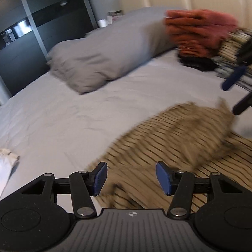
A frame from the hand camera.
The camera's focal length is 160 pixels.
**Question:** How far is the grey pillow located at (106, 55) from me, looking through this camera?
**Answer:** Approximately 69.4 cm

**Question:** Pixel (23, 19) vs pixel (25, 179): is the first one farther from the camera?
**Answer:** Yes

**Question:** the depth at pixel (154, 124)?
**Answer:** Approximately 34.7 cm

**Question:** Report the depth value at pixel (67, 91).
**Answer:** Approximately 76.8 cm

**Question:** At what distance from the camera does pixel (118, 113) appear?
**Answer:** Approximately 49.4 cm

**Question:** What depth would a depth sensor at the camera report for pixel (112, 200)?
**Answer:** Approximately 23.6 cm

**Question:** Please estimate how far the grey pillow located at (106, 55) lies from pixel (112, 200).
**Answer:** Approximately 64.7 cm

**Question:** What is the distance between the camera and pixel (76, 200)?
**Answer:** Approximately 6.8 cm

